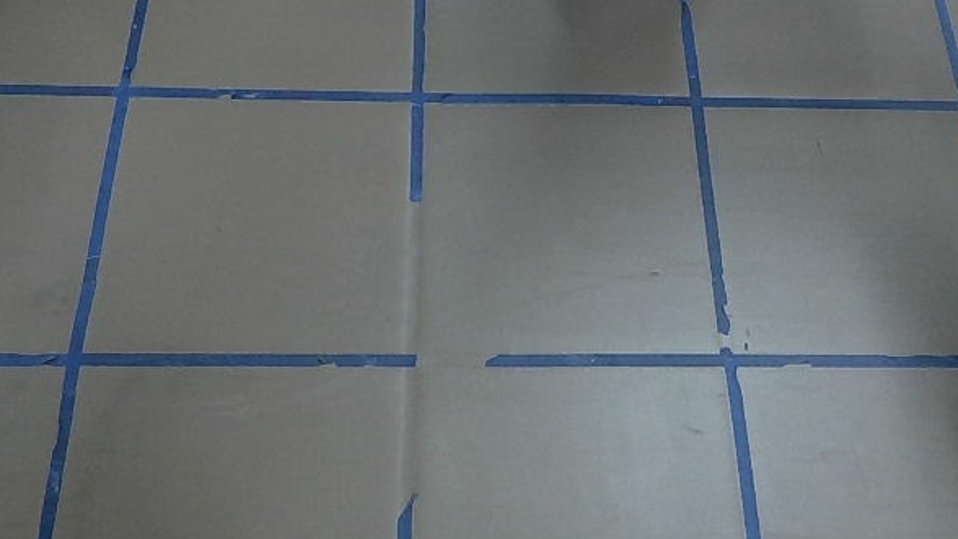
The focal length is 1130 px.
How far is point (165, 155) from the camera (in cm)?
93.7
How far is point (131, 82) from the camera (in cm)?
96.7
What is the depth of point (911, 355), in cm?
87.0
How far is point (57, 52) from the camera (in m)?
0.981
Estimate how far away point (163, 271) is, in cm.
87.8
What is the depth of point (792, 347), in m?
0.871
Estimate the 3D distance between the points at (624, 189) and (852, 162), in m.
0.197
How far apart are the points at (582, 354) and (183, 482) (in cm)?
30.3
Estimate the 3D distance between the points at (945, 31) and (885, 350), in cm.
33.3
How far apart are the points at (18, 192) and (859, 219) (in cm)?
67.9
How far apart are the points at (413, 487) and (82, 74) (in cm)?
45.7
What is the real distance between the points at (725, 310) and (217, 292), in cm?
39.3
